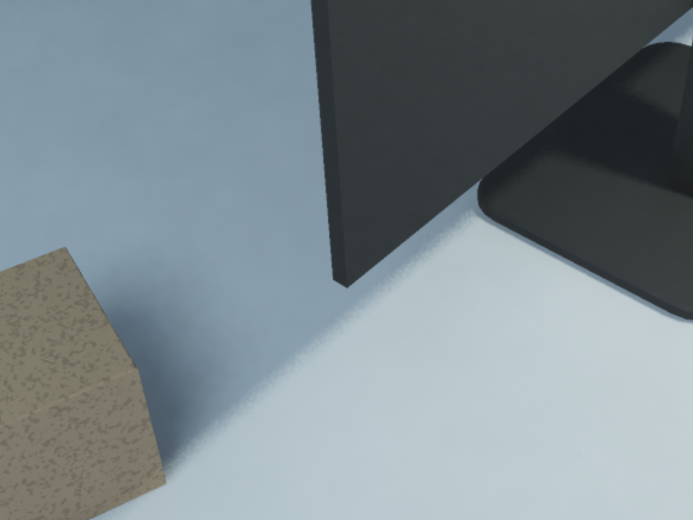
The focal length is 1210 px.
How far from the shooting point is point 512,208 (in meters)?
0.711

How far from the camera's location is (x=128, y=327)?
0.669m

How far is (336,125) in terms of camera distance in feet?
1.439

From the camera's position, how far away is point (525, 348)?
2.112 feet

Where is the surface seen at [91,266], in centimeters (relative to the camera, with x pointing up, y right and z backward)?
(-0.4, -14.9, -70.7)

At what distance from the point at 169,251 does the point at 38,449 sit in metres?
0.205

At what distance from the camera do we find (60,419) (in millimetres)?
526

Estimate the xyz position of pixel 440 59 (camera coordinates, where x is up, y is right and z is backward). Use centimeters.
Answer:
(7.8, 3.7, -47.1)

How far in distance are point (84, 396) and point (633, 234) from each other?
1.085 ft

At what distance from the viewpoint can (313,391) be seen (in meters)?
0.629

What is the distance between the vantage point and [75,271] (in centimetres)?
57.8

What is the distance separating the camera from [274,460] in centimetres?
59.8

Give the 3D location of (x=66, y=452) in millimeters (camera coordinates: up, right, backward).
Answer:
(-86, -125, -541)

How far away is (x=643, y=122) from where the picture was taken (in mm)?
764

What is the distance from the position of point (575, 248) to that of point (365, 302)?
12.2 cm
